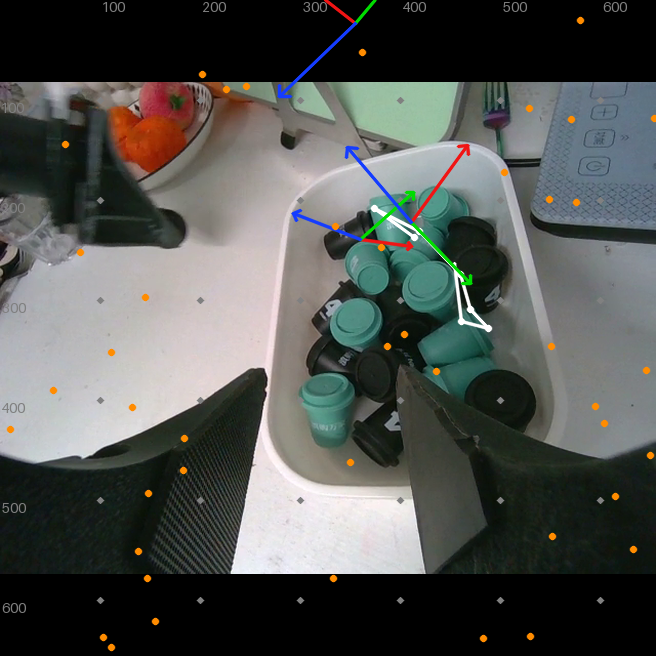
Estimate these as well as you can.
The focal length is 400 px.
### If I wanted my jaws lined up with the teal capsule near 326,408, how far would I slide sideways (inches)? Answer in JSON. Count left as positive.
{"left_in": -0.1}

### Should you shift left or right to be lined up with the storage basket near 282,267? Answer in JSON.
{"answer": "left"}

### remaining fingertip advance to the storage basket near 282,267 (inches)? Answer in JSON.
{"answer_in": 5.3}

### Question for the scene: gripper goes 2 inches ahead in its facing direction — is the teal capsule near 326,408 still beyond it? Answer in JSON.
{"answer": false}

